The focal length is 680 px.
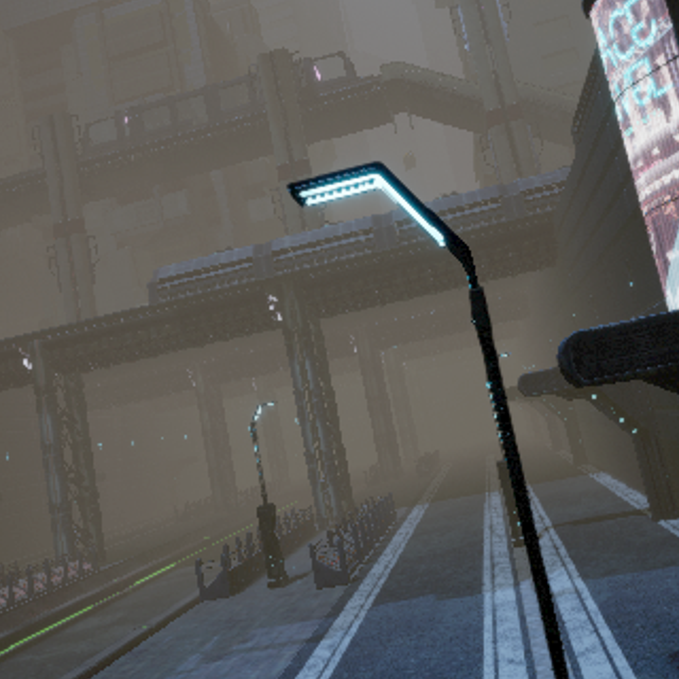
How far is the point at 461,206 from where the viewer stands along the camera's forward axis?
102ft

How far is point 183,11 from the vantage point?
63986 millimetres

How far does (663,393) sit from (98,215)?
60.0m

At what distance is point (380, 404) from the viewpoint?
51.9 metres

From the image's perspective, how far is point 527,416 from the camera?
77986 mm

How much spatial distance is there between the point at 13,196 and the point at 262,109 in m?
20.1

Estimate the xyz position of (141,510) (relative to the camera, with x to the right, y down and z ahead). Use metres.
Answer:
(-19.21, 16.60, 67.41)

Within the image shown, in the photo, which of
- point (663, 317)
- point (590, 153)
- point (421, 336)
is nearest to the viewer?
point (663, 317)

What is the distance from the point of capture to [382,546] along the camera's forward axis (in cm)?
2460

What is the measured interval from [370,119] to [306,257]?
21557 mm

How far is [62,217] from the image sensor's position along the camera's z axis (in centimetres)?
4785

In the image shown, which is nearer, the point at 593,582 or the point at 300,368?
the point at 593,582

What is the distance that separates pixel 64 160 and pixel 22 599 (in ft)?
102

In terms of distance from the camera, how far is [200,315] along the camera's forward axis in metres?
33.9

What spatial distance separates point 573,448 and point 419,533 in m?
15.0

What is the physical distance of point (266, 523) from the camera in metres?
21.4

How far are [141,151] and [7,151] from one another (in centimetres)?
3908

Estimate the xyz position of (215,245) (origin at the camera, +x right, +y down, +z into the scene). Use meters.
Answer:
(-10.92, -8.45, 60.76)

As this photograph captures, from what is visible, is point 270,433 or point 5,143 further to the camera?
point 5,143

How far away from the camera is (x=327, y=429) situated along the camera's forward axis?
32.3 m

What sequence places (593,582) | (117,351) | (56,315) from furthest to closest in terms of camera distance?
(56,315) > (117,351) > (593,582)

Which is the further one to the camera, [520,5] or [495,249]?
[520,5]

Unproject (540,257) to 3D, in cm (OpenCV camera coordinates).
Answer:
(927, -378, 3081)
